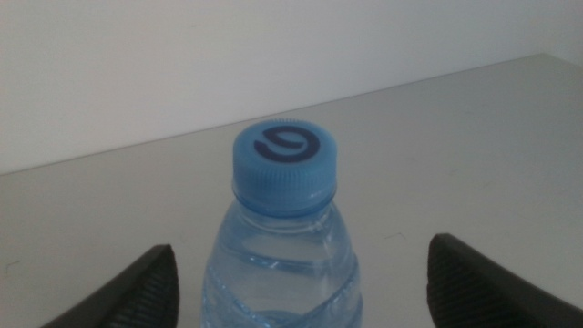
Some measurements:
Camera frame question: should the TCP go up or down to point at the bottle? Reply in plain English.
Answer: Going by the hand-eye camera, the hand must shift toward the bottle down.
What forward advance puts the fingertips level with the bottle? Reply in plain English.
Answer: Looking down the gripper's axis, the fingertips are behind the bottle by 12.0 cm.
